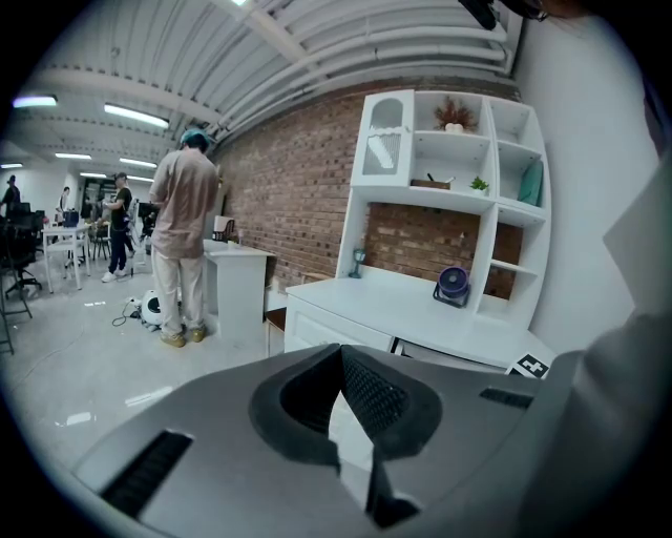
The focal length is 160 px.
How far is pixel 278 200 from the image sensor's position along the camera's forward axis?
4.750 ft

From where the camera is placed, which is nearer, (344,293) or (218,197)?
(344,293)

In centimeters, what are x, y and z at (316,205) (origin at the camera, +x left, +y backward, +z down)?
(18.1, -125.0, -51.2)

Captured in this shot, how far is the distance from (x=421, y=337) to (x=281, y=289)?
4.496 ft

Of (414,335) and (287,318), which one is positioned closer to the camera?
(414,335)

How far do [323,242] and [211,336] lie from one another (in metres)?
1.274

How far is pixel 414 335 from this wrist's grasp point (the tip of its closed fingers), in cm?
33.9

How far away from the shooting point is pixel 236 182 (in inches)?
72.01

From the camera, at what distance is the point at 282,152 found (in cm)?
140.3

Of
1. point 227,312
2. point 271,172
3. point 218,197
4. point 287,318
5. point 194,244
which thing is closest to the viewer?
point 287,318

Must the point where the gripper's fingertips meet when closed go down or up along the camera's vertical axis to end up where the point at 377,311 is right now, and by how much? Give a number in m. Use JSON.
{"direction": "down", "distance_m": 0.091}

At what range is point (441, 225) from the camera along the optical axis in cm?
85.0

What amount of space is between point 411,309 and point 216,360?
130.2 cm

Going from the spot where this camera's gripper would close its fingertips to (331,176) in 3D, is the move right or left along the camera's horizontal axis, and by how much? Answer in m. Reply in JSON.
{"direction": "left", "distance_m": 0.067}

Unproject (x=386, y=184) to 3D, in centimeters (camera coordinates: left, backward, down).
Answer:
(-22.8, -68.3, -39.2)

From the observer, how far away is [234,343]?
1.137 metres

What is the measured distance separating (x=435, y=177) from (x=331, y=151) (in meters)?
0.853

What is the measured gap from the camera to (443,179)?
0.763 m

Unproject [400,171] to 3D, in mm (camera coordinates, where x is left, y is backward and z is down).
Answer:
(-288, -647, -446)

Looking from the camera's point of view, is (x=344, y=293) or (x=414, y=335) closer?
(x=414, y=335)

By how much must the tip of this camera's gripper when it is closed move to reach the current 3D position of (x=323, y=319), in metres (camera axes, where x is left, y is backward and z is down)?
(0.054, -0.378, 0.113)

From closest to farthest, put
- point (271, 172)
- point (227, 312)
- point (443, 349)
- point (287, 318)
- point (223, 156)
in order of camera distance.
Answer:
point (443, 349) < point (287, 318) < point (227, 312) < point (271, 172) < point (223, 156)

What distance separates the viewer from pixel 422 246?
0.914 metres

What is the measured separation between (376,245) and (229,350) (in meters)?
1.382

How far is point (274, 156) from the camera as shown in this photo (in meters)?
1.461

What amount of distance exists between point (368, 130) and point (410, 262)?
811 mm

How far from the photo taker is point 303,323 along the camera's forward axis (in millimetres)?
532
